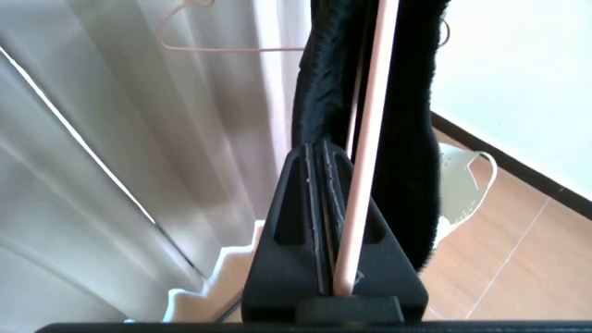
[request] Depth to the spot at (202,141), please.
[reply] Roughly 0.820m.
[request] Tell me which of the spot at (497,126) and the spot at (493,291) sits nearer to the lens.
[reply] The spot at (493,291).
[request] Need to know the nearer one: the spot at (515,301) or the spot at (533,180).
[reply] The closer one is the spot at (515,301).
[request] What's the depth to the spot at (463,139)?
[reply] Depth: 1.611m.
